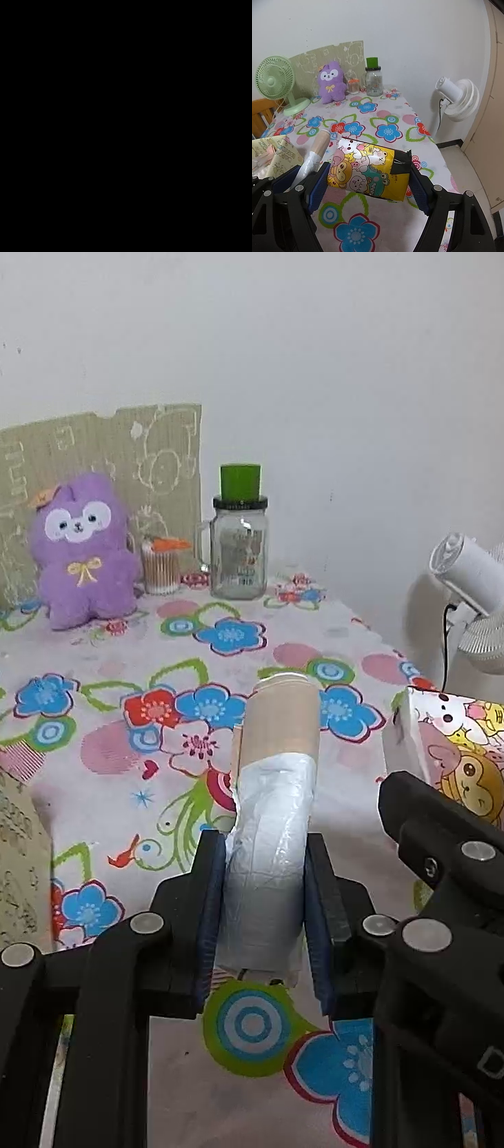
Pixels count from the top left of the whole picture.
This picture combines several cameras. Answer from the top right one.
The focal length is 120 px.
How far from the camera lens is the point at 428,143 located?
1.031 ft

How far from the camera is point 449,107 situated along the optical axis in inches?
24.50

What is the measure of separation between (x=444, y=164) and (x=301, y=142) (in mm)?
423

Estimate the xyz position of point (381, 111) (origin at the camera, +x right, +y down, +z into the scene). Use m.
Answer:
(0.015, -0.055, 0.451)

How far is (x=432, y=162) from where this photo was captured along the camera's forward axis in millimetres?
264

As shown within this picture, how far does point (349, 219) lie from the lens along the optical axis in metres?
0.167

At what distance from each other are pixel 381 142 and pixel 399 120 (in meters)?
0.119

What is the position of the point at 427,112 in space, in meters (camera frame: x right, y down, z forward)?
(0.374, -0.104, 0.845)

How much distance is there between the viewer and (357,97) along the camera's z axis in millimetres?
568

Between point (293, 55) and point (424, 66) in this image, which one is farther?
point (424, 66)

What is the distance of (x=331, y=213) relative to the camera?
17.3cm

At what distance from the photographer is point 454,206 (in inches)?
2.20

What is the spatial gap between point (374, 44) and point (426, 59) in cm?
32.1

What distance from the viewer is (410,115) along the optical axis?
1.396ft

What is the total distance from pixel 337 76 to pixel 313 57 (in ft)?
0.666

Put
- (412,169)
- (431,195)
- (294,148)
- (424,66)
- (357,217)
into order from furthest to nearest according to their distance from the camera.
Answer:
(424,66)
(294,148)
(357,217)
(412,169)
(431,195)

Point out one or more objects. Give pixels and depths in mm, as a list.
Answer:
- yellow cartoon-printed tissue pack (369, 170): 94 mm

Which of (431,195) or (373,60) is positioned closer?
(431,195)
